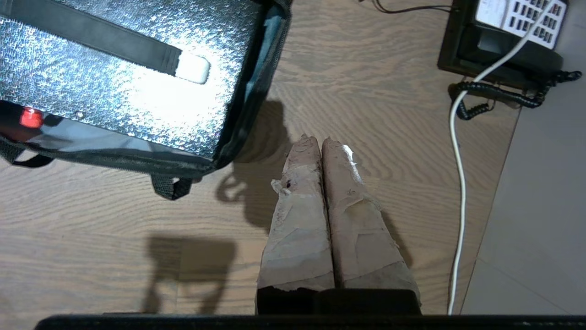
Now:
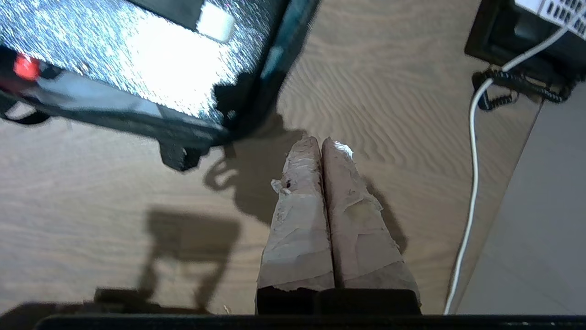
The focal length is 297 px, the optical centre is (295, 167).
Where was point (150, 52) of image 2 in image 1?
[137, 97]
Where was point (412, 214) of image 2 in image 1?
[404, 224]
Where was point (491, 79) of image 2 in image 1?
[465, 90]
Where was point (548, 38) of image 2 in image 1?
[512, 49]
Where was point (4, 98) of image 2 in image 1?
[12, 147]
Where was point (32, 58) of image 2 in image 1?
[35, 110]
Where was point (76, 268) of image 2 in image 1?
[83, 295]
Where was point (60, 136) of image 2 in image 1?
[64, 173]
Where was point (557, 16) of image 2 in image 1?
[520, 28]
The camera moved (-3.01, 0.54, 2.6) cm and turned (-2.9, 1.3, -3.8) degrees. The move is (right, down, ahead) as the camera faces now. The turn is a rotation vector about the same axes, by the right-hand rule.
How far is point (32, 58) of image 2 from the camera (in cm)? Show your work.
Same point in image 1: (35, 110)
Lens distortion: small
With the camera's turn undone = (35, 110) rotated by (2.9, -1.3, 3.8) degrees = (24, 75)
Parallax in y = 75 - 58 = 17 px
Pixels from centre = 75 - 167 = -92 px
Depth = (focal length * move down - pixels from centre * move ahead) / parallax = (297 * 0.54 - (-92) * 2.6) / 17 = (160.38 - (-239.2)) / 17 = 399.58 / 17 = 23.5 cm
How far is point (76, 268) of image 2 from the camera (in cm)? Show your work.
Same point in image 1: (83, 295)
Lens distortion: small
With the camera's turn undone = (83, 295) rotated by (2.9, -1.3, 3.8) degrees = (69, 265)
Parallax in x = 69 - 76 = -7 px, too small to triangulate
Depth by eye: about 42.1 cm
